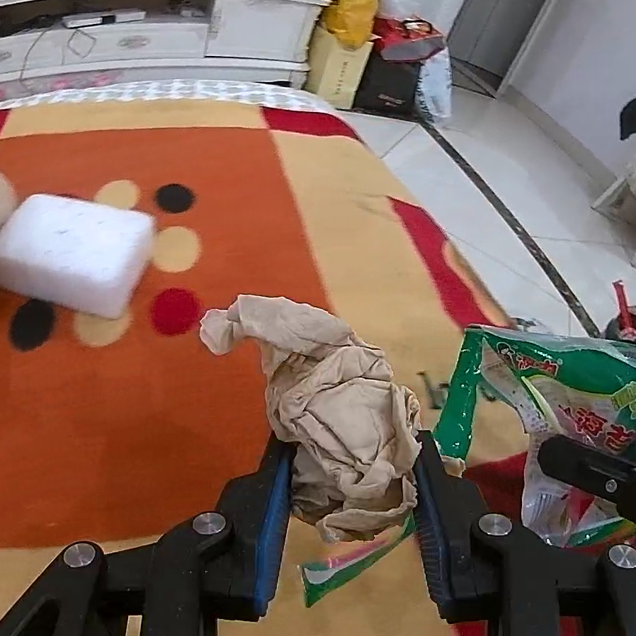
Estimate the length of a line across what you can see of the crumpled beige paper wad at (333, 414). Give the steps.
Real size: about 6.7 cm
Edge pixels: (271, 297), (393, 527)
Size in pixels = sqrt((393 - 271)^2 + (527 - 297)^2) = 260 px
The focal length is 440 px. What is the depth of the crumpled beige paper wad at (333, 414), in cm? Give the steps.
Depth = focal length * real size / size in pixels = 440 * 6.7 / 260 = 11.3 cm
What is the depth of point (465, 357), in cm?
17.7
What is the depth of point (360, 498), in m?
0.105
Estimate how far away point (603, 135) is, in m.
2.299
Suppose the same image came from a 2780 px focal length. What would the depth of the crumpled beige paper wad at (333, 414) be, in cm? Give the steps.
Depth = focal length * real size / size in pixels = 2780 * 6.7 / 260 = 71.6 cm
